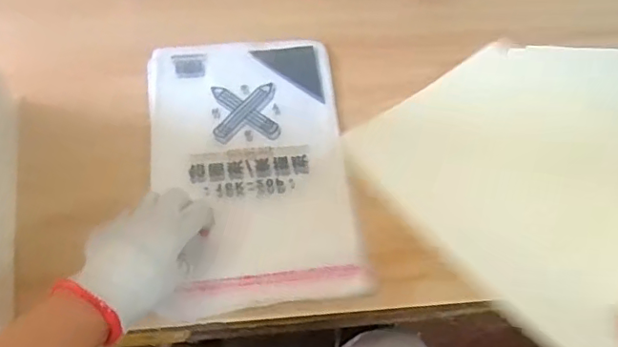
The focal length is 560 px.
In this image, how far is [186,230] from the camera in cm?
48.3

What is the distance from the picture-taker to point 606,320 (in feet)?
1.24

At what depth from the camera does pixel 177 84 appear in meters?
0.63

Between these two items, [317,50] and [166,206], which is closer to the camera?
[166,206]

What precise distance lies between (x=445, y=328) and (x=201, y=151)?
60.3 cm

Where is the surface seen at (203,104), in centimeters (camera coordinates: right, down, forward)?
(-11.8, -7.7, 62.2)

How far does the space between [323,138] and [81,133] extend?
27.5 centimetres

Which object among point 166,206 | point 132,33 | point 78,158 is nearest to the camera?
point 166,206

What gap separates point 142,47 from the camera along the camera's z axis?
716 millimetres

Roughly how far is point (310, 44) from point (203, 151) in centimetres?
18.7

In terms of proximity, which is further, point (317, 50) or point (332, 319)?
point (317, 50)

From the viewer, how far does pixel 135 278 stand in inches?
17.27

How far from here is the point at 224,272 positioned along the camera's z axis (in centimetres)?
52.9

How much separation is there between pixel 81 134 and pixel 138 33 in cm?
17.0

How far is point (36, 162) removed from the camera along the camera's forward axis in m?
0.60

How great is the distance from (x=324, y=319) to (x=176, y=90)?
302mm

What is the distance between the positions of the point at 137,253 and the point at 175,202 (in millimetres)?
65

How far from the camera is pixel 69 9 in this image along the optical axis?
2.256 feet

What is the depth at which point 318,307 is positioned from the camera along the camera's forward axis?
0.53m

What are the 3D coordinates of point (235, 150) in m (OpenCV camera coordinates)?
(-0.079, -0.025, 0.596)

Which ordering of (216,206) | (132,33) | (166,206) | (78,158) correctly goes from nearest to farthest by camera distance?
(166,206) < (216,206) < (78,158) < (132,33)

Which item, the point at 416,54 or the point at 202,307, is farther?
the point at 416,54

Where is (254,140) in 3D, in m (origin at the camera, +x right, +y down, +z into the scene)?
(-0.059, -0.036, 0.603)
